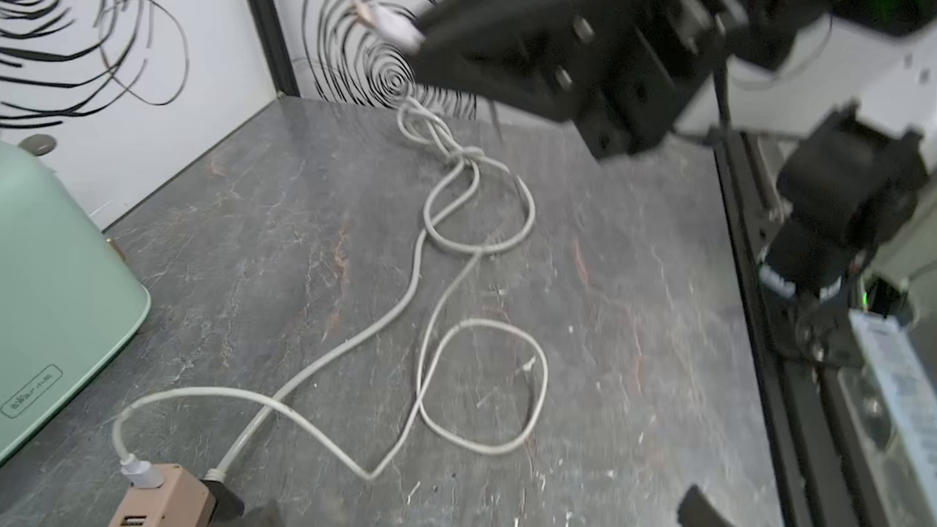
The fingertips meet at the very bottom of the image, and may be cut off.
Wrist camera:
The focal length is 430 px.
> Give me the side offset to the pinkish cube charger at x=154, y=516, measured from the fingertips. No need to be exact. Reply in plain English.
17 cm to the left, more or less.
> Ignoring left-right and up-down, how far ahead of the fingers along the gripper's axis is the pinkish cube charger at x=154, y=516? No need to be exact. Reply in plain English.
Something like 9 cm.
